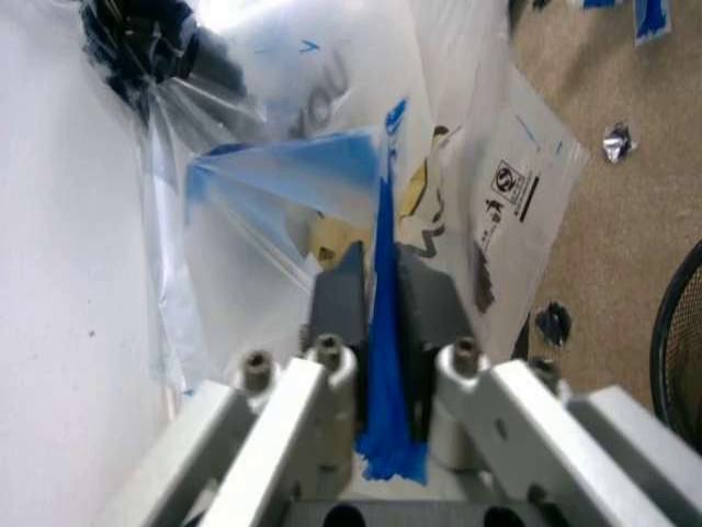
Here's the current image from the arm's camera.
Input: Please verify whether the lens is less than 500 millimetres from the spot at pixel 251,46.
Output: Yes
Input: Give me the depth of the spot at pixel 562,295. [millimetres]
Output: Around 585 millimetres
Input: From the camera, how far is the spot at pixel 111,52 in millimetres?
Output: Around 203 millimetres
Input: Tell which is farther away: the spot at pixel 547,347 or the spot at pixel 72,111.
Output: The spot at pixel 547,347
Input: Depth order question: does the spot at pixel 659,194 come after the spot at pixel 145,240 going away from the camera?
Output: Yes
